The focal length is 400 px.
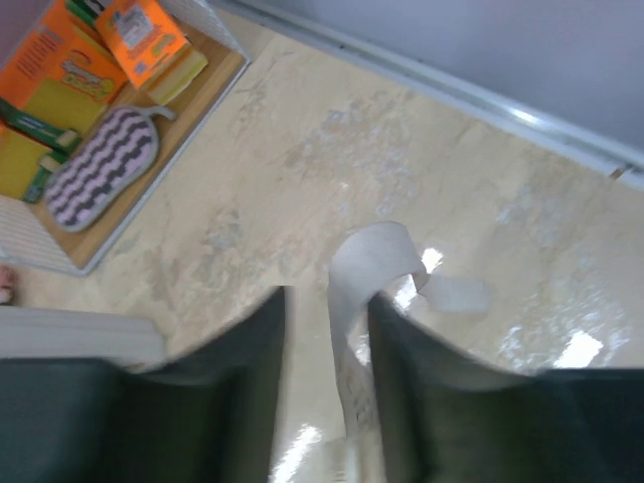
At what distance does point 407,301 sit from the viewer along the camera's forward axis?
324 millimetres

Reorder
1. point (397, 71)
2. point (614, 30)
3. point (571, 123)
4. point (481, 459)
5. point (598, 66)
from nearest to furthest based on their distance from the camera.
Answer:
point (481, 459)
point (614, 30)
point (598, 66)
point (571, 123)
point (397, 71)

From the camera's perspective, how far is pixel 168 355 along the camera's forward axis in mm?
378

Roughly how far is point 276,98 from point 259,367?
36.7 centimetres

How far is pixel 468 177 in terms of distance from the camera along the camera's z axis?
13.06 inches

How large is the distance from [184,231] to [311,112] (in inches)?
6.94

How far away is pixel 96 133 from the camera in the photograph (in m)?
0.43

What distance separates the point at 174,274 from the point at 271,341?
1.056 feet

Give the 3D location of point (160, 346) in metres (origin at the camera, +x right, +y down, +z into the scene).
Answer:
(-0.160, 0.093, 0.371)

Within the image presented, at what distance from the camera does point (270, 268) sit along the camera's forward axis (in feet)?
1.20

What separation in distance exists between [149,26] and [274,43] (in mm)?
127

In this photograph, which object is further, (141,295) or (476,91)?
(141,295)

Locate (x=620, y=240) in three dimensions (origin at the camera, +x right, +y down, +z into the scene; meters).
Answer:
(0.214, -0.005, 0.289)

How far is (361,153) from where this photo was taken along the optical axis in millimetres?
365

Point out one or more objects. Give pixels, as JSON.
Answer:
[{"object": "white wire shelf", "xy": [36, 238]}]

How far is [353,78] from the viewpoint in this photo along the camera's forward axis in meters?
0.39

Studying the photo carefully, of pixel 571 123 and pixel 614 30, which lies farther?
pixel 571 123

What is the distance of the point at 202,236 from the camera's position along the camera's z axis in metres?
0.40
